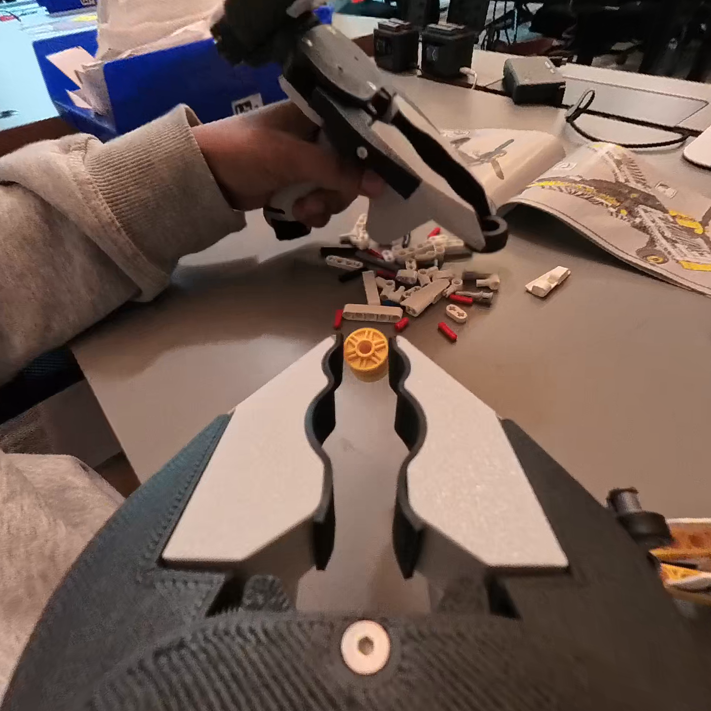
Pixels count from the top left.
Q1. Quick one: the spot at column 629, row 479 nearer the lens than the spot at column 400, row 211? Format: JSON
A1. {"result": true}

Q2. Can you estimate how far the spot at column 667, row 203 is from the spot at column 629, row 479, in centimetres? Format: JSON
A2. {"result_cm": 25.6}

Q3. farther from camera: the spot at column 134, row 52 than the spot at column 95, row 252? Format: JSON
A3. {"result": true}

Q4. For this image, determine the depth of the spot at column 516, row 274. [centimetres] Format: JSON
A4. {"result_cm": 28.2}

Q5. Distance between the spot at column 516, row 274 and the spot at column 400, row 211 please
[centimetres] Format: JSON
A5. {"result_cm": 9.7}

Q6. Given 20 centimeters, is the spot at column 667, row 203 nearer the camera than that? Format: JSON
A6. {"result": false}

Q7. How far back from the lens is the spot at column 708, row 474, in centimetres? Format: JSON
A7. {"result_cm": 17.2}

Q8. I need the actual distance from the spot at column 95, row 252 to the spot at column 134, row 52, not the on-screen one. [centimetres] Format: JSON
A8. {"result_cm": 26.4}

